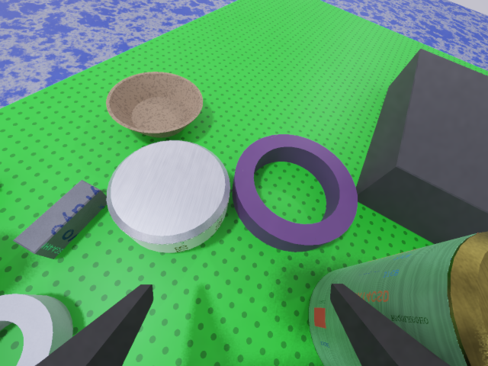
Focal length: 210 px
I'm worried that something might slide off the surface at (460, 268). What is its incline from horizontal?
45°
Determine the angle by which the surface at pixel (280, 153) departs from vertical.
0°
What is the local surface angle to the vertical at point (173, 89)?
35°
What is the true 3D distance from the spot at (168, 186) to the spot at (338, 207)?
134 mm
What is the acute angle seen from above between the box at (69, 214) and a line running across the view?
64°
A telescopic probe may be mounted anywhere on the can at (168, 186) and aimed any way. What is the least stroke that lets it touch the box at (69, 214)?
10 mm
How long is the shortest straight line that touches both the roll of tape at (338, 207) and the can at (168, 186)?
5 mm
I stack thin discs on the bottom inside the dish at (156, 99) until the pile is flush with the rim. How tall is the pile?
19 mm
